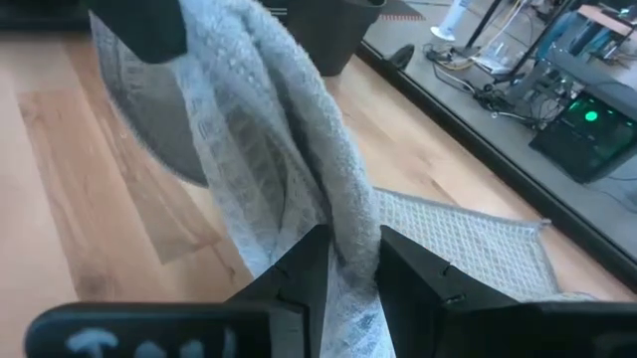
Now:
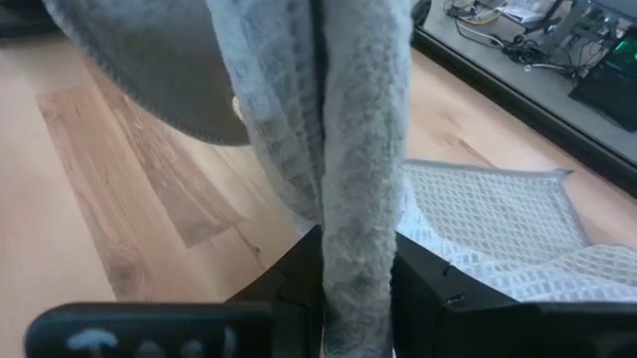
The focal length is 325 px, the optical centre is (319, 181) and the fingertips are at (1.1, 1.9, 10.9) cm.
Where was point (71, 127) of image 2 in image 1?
[51, 130]
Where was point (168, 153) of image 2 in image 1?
[151, 166]
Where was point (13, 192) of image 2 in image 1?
out of view
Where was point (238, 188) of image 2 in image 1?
[217, 208]
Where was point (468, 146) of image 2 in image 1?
[439, 187]
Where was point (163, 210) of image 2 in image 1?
[141, 224]
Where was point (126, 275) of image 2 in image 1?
[96, 288]
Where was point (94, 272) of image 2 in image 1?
[61, 283]
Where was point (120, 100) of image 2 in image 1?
[107, 109]
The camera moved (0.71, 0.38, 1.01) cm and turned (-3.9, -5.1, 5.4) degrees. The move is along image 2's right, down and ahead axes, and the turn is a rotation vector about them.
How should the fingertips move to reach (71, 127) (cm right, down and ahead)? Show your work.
Match in image 1: (51, 130)
Lens distortion: small
Without the rotation = (51, 130) rotated by (3.9, 5.1, -5.4) degrees = (90, 134)
Disparity in x = 90 - 71 = 19 px
Pixels from centre = 90 - 319 = -229 px
Depth = (focal length * move right - pixels from centre * move ahead) / disparity = (325 * 0.71 - (-229) * 1.01) / 19 = (230.75 - (-231.29)) / 19 = 462.04 / 19 = 24.3 cm
Right of the camera ≈ -18.9 cm
Down from the camera ≈ -4.0 cm
Offset = (right, down, depth) - fingertips = (-18.9, -4.0, 24.3) - (1.1, 1.9, 10.9) = (-20.0, -5.9, 13.4) cm
Is that point where the fingertips would close? no
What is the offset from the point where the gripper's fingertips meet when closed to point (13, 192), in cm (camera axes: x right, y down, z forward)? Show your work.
Match in image 1: out of view, so can't triangulate
Estimated depth ≈ 20.5 cm
Right of the camera ≈ -19.6 cm
Down from the camera ≈ 0.7 cm
Offset = (right, down, depth) - fingertips = (-19.6, 0.7, 20.5) - (1.1, 1.9, 10.9) = (-20.7, -1.2, 9.6) cm
Is that point where the fingertips would close? no
